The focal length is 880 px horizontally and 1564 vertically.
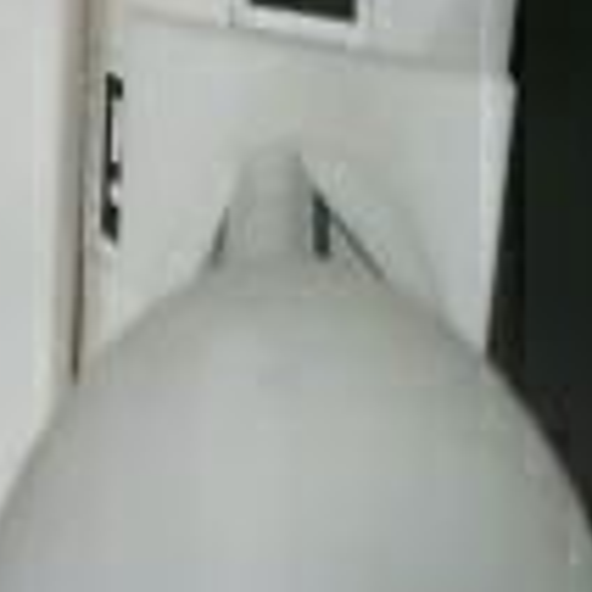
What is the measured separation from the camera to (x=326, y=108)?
0.440 feet

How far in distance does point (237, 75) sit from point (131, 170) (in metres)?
0.018

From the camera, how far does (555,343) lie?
204mm

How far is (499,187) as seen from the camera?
13.8 cm

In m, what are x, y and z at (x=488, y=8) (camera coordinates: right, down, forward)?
(0.039, -0.033, 0.183)

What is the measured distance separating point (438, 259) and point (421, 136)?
0.011 m

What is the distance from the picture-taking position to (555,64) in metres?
0.191

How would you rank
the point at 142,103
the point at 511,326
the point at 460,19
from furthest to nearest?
the point at 511,326, the point at 460,19, the point at 142,103

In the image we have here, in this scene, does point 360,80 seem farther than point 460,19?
No

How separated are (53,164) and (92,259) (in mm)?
27

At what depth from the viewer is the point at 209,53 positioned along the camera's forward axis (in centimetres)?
13.3

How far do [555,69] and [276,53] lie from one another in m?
0.082

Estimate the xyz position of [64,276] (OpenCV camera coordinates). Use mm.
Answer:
(-47, -2, 175)

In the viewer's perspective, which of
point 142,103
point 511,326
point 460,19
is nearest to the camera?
point 142,103

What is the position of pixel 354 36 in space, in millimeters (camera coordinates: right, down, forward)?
(12, -30, 180)

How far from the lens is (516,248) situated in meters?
0.199

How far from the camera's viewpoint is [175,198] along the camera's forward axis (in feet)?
0.444

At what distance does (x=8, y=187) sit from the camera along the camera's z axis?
0.163 metres

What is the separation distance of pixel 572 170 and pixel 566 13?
1.9 centimetres

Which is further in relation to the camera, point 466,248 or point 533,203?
point 533,203

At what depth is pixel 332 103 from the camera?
13.4 centimetres

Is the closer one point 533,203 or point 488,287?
point 488,287
